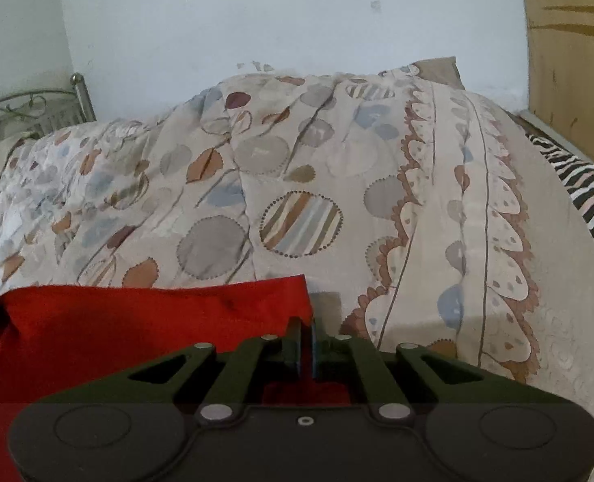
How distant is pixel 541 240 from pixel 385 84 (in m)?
0.378

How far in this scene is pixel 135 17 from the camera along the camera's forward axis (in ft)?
3.463

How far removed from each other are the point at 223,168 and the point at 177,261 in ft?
0.448

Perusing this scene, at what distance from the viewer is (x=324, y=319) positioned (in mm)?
205

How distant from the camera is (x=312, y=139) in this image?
1.209ft

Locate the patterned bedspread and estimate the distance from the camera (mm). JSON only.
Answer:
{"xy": [302, 174], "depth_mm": 330}

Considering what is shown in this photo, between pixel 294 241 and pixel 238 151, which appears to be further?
pixel 238 151

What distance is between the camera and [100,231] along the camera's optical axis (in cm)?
36.4

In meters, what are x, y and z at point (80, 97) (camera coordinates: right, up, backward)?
(-1.331, 0.890, -1.354)

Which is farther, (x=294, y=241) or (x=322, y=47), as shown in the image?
(x=322, y=47)

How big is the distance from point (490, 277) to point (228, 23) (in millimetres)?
1354

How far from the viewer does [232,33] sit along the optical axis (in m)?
1.062

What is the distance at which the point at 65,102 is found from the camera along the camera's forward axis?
1273 millimetres

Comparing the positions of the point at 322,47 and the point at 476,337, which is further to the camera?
the point at 322,47

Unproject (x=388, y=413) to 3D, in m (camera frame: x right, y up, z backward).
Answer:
(0.018, -0.035, -0.052)

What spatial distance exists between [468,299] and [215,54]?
4.547 feet

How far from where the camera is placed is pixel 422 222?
0.243 m

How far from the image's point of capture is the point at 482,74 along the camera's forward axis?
888mm
